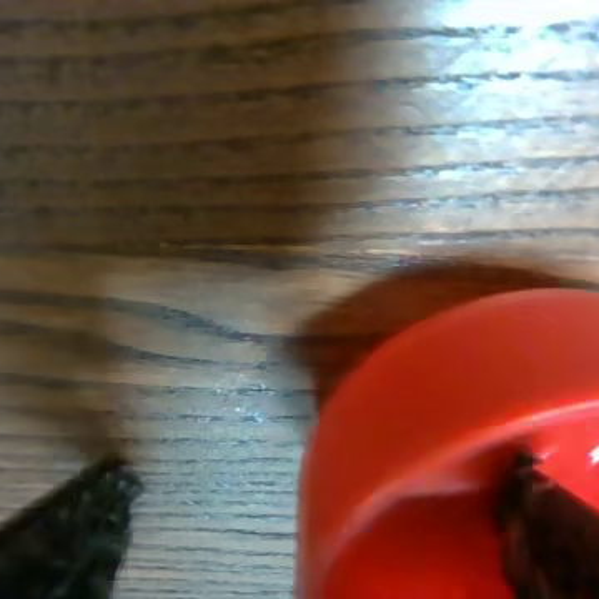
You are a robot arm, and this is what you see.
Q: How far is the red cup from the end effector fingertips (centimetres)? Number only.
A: 4.9
